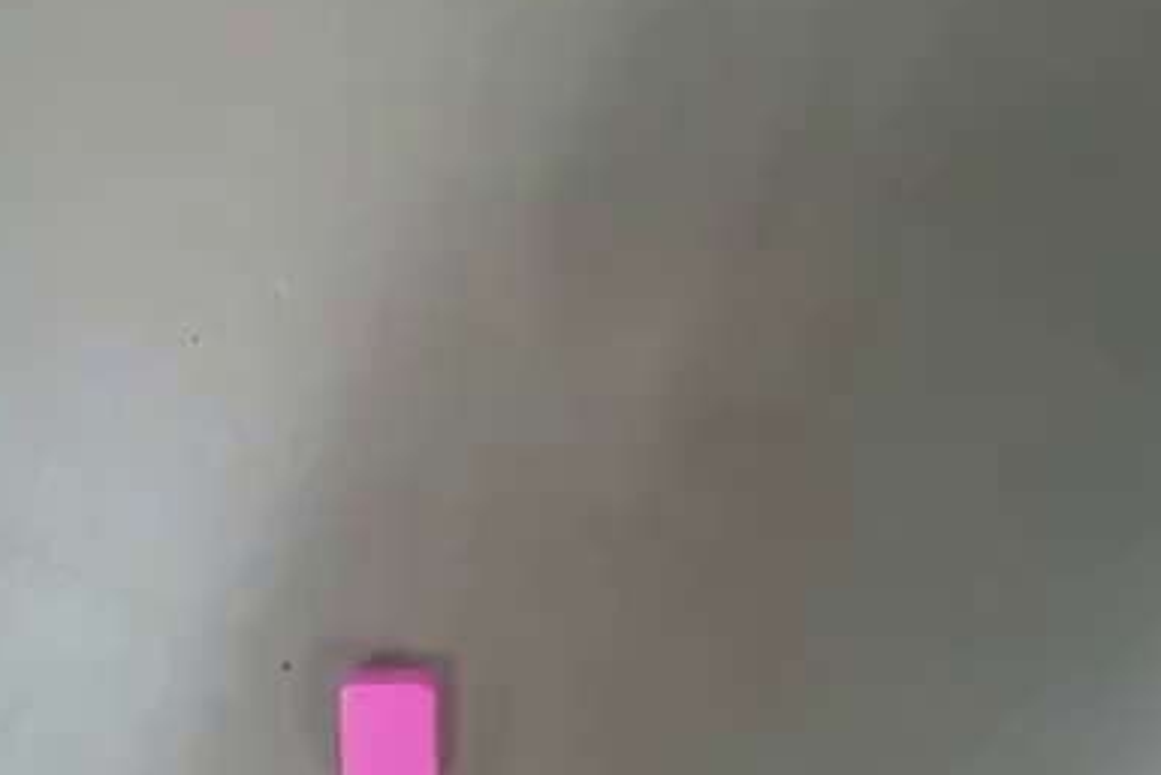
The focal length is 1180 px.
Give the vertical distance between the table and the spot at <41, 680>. It's 0.000 m up.
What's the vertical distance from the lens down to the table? It's 0.286 m up.
